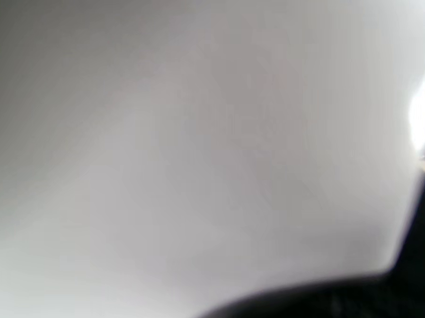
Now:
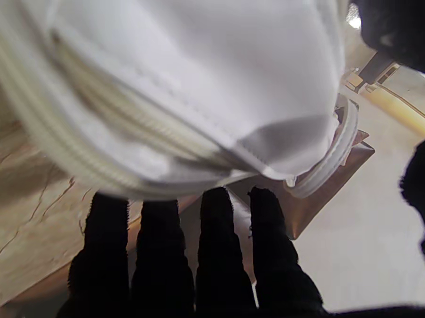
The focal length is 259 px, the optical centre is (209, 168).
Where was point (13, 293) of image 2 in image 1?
out of view
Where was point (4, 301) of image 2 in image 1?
out of view
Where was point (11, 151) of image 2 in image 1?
out of view
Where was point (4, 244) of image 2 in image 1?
out of view
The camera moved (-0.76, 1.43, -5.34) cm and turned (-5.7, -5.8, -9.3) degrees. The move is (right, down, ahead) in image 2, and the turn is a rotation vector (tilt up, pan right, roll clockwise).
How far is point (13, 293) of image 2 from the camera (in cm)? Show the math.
Same point in image 1: out of view, so can't triangulate
Estimated depth ≈ 36.7 cm
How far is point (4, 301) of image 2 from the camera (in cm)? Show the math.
Same point in image 1: out of view, so can't triangulate
Estimated depth ≈ 36.8 cm
